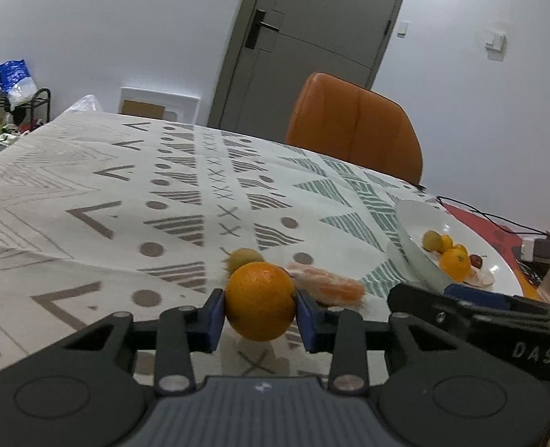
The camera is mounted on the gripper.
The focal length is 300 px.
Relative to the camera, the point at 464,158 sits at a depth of 99.8 centimetres.
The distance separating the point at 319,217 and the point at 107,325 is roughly 25.7 centimetres.
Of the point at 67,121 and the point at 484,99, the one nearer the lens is the point at 67,121.
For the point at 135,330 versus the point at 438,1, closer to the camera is the point at 135,330.
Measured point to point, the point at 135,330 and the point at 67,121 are 43.0 centimetres apart.
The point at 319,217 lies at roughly 31.4 centimetres from the camera.
